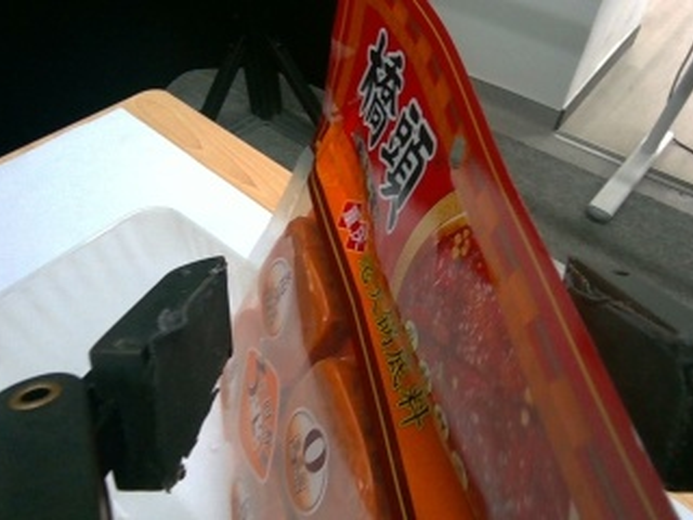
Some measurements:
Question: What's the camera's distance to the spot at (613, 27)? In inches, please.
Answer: 60.6 in.

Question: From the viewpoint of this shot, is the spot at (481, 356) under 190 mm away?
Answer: Yes.

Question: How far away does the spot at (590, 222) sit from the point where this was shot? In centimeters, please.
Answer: 130.9 cm.

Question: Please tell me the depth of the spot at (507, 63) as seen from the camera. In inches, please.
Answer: 60.9 in.

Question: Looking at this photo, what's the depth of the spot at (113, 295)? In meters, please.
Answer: 0.317 m.

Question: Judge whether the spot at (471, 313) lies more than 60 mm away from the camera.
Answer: Yes.

